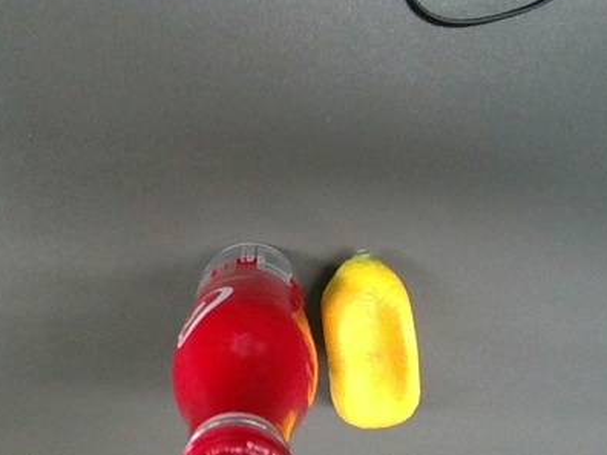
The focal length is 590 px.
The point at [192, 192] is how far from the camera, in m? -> 0.293 meters
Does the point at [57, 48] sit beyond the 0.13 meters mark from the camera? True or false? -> true
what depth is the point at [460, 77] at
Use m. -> 0.293 meters
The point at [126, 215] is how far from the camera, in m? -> 0.292 meters
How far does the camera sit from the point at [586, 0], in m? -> 0.291 meters
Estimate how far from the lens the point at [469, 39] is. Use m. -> 0.290 meters
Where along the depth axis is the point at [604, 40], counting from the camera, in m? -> 0.294 meters
